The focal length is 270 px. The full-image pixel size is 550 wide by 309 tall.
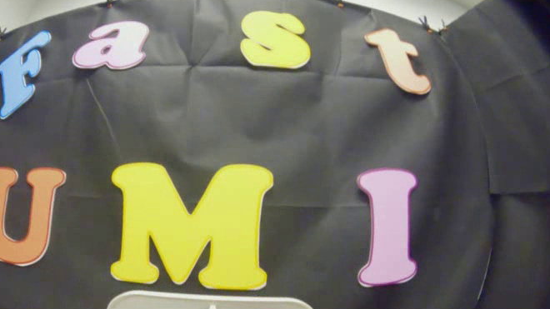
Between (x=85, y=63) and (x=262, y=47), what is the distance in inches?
19.49

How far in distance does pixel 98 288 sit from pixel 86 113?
1.646 feet

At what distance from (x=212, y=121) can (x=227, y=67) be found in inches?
7.03

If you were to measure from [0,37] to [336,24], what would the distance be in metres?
1.253

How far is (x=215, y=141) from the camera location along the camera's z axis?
0.581m

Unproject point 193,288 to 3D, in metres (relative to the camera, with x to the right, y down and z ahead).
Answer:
(-0.160, 0.323, 0.481)

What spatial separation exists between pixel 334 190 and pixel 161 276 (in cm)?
44.4

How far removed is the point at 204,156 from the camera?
1.851 ft

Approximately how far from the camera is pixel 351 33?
73.4 centimetres

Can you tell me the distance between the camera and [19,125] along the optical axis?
484 millimetres

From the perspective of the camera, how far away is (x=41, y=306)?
0.358m

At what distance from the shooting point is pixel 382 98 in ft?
2.228

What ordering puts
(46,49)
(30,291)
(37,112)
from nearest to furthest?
(30,291) < (37,112) < (46,49)

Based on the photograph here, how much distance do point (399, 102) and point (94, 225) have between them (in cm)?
85.6

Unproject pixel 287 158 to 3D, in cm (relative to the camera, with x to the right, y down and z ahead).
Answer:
(2.7, 1.0, 60.0)

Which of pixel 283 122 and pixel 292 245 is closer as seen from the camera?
pixel 292 245

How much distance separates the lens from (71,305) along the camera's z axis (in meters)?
0.392

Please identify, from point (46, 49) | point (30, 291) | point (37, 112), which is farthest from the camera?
point (46, 49)

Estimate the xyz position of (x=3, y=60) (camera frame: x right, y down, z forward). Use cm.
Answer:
(-87.6, -47.3, 51.8)

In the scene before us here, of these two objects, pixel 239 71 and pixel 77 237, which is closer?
pixel 77 237

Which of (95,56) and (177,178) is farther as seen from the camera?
(95,56)

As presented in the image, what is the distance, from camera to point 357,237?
0.563 metres

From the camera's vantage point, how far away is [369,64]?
0.706 m
